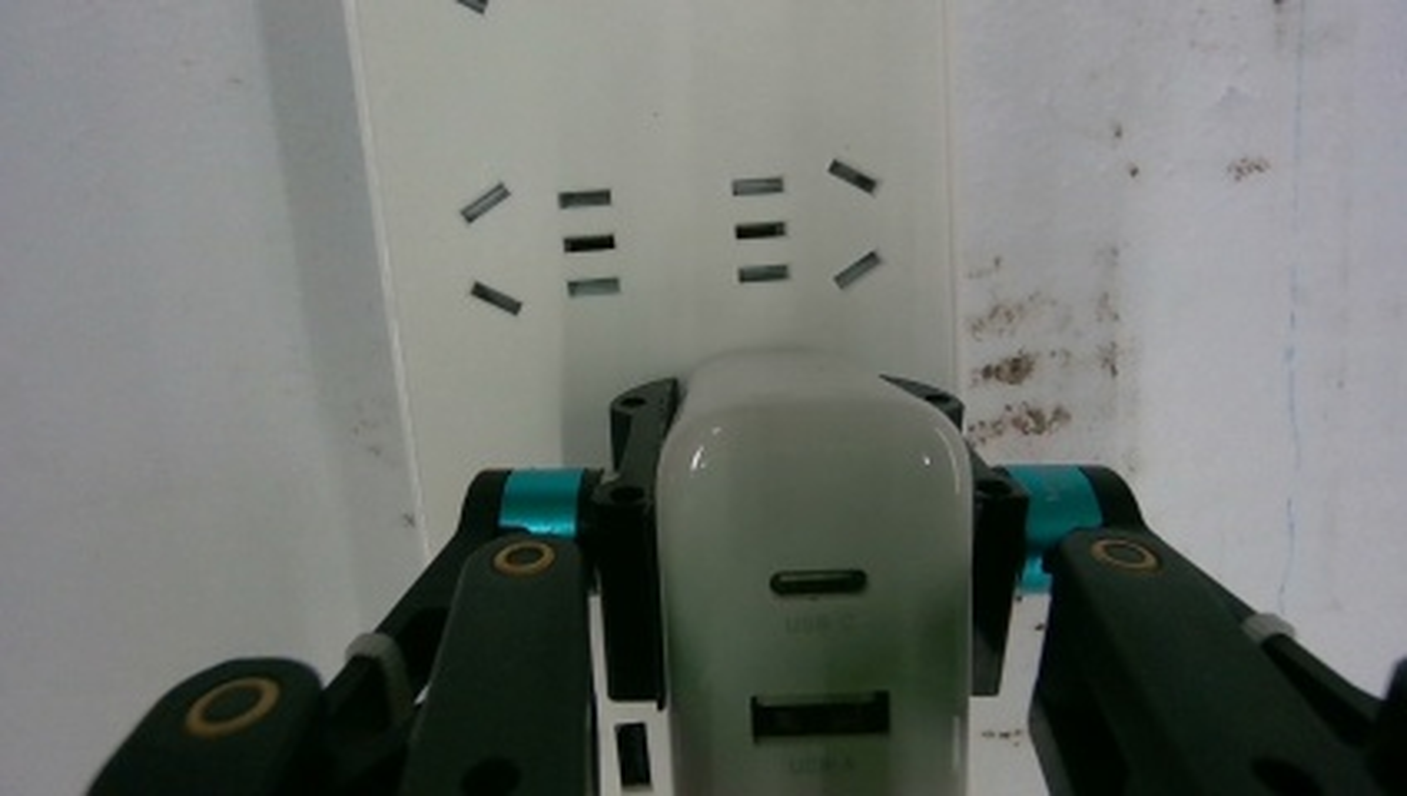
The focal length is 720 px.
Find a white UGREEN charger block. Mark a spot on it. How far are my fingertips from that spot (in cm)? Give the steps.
Where the fingertips would meet: pixel (759, 439), depth ≈ 11.2 cm
White UGREEN charger block: pixel (814, 465), depth ≈ 6.7 cm
Ahead = object depth - fingertip depth = 6.7 - 11.2 = -4.5 cm
Right of the fingertips ≈ 0.2 cm
Down from the fingertips ≈ 0.0 cm
Distance = sqrt(ahead^2 + right^2 + down^2) = sqrt((-4.5)^2 + 0.2^2 + 0.0^2) = 4.5 cm
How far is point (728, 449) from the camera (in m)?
0.07
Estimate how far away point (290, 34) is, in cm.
12.5
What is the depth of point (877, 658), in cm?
7.0
